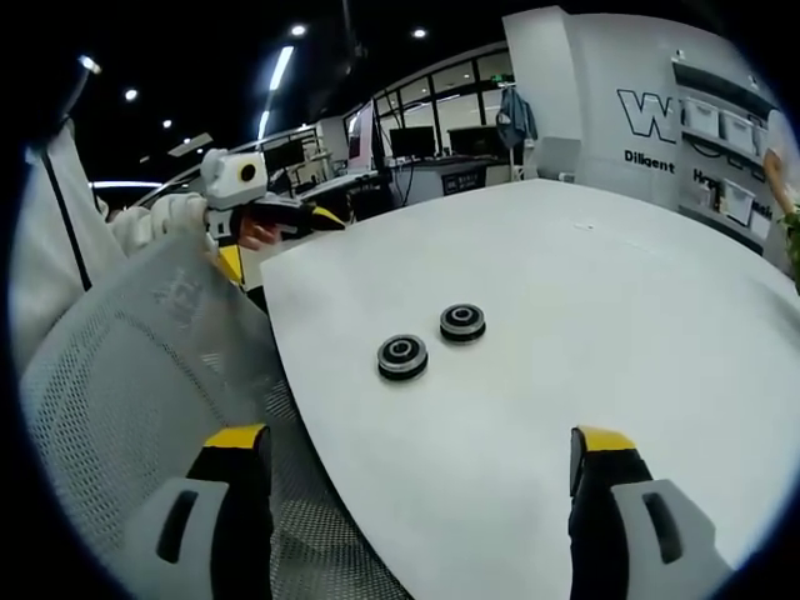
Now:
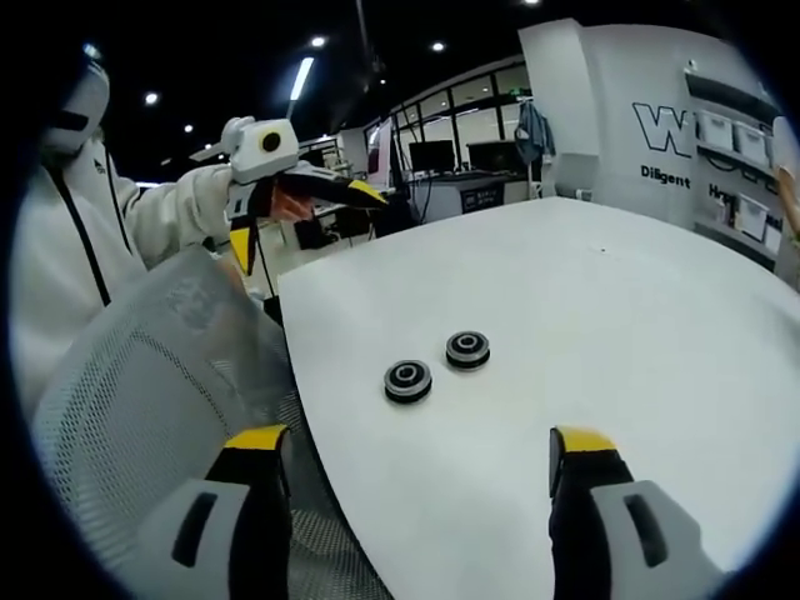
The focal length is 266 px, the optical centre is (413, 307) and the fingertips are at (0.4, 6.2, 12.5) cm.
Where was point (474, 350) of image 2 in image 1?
[469, 323]
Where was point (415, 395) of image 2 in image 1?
[411, 372]
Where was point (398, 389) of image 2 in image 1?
[392, 365]
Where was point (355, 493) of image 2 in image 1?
[350, 478]
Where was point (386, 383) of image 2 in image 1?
[380, 359]
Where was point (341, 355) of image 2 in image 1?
[330, 336]
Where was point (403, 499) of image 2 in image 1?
[405, 483]
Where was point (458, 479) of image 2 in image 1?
[462, 459]
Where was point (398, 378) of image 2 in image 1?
[391, 354]
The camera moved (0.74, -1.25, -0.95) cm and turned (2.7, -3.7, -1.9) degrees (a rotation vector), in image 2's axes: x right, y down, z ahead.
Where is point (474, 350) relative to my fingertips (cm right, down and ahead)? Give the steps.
Match in image 1: (469, 323)
Lens distortion: too large to triangulate
Depth by eye ≈ 24.3 cm
Right of the camera = (x − centre x) × depth ÷ focal length = (474 − 413) × 24.3 ÷ 266 = 5.6 cm
Down from the camera = (y − centre y) × depth ÷ focal length = (350 − 307) × 24.3 ÷ 266 = 3.9 cm
From the fingertips = (right, down, depth) − fingertips = (5.6, 3.9, 24.3) − (0.4, 6.2, 12.5) = (5.2, -2.3, 11.8) cm
Would the fingertips close on that exact spot? no
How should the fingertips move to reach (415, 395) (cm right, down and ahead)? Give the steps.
Match in image 1: (411, 372)
Lens distortion: too large to triangulate
Depth by eye ≈ 21.6 cm
Right of the camera ≈ 0.2 cm
Down from the camera ≈ 7.4 cm
From the fingertips = (right, down, depth) − fingertips = (0.2, 7.4, 21.6) − (0.4, 6.2, 12.5) = (-0.2, 1.2, 9.1) cm
Would the fingertips close on that exact spot? no
